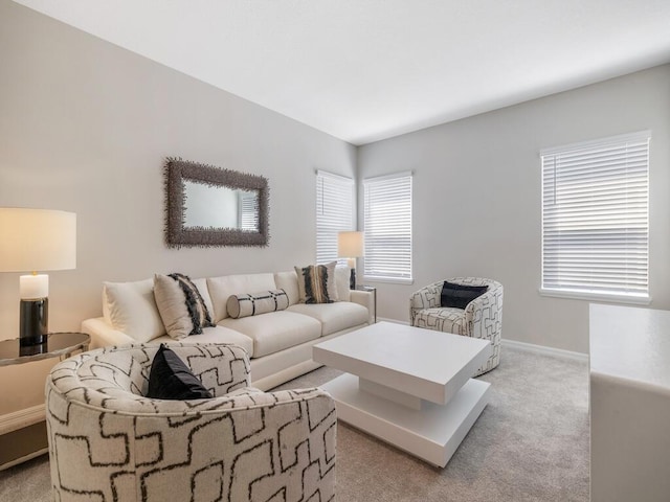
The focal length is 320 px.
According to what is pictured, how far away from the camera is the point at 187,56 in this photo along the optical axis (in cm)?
268

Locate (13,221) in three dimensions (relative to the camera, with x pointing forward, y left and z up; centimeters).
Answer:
(165, 169, 16)

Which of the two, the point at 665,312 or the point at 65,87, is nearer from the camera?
the point at 665,312

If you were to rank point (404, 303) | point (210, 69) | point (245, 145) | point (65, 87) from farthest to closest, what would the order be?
point (404, 303)
point (245, 145)
point (210, 69)
point (65, 87)

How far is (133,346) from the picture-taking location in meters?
1.30

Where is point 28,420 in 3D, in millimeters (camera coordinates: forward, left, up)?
(2109, 2050, -1139)

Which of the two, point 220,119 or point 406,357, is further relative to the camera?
point 220,119

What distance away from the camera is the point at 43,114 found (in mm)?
2188

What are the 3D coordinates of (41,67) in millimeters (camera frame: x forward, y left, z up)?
(2176, 2028, 1269)

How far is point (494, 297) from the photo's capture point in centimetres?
301

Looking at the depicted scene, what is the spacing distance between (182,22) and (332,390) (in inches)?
112

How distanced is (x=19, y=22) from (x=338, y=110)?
2.69m

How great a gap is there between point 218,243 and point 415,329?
208cm

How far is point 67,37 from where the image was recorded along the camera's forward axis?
2283 mm

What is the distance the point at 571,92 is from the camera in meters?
3.24

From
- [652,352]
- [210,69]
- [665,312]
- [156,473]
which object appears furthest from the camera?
[210,69]

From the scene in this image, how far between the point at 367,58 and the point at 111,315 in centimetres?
279

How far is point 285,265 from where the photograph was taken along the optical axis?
393cm

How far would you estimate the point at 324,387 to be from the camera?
2.30 metres

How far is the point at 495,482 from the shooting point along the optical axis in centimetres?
155

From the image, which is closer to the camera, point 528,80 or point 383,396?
point 383,396

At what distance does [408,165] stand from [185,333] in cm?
354

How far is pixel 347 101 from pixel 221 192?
5.58 feet
